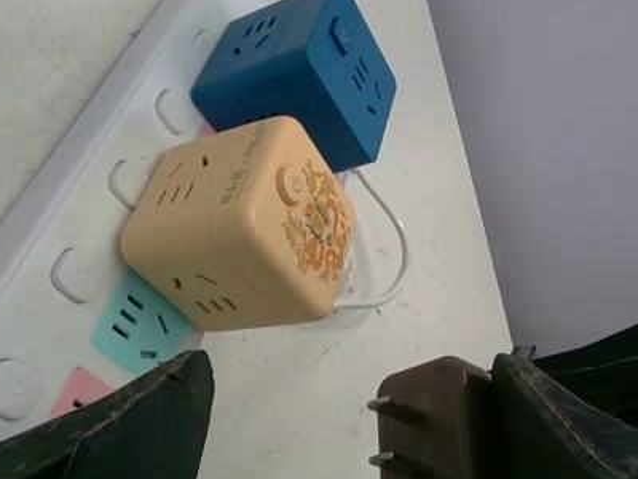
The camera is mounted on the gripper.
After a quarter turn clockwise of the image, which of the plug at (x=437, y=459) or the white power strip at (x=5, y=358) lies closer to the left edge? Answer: the plug
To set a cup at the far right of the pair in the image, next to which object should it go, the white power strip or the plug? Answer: the plug
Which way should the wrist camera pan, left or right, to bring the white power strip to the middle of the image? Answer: left
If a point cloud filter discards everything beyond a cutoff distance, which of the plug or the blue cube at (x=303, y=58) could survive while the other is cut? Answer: the plug
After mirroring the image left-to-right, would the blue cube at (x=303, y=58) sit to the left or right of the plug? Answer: right
